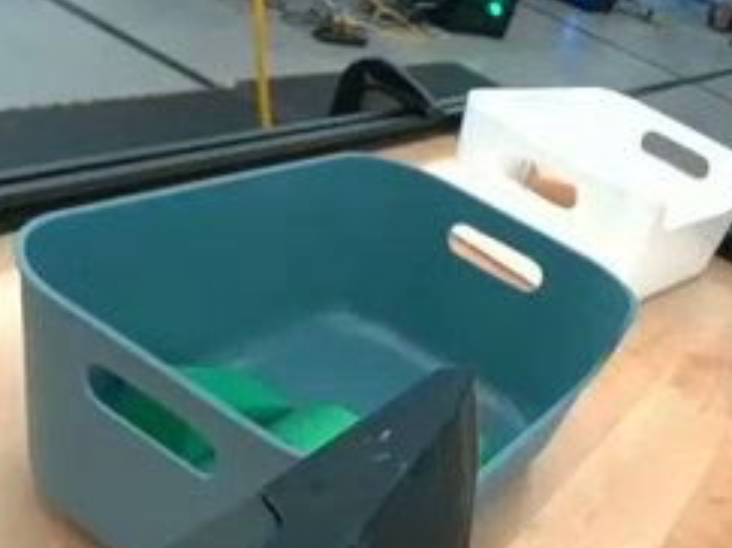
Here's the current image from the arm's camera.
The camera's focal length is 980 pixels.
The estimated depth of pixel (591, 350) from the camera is 38 centimeters.
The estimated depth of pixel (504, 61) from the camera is 423 centimeters.
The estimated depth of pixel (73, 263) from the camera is 32 centimeters.
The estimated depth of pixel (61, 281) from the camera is 32 centimeters.
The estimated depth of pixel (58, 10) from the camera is 323 centimeters.
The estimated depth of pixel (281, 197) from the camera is 40 centimeters.
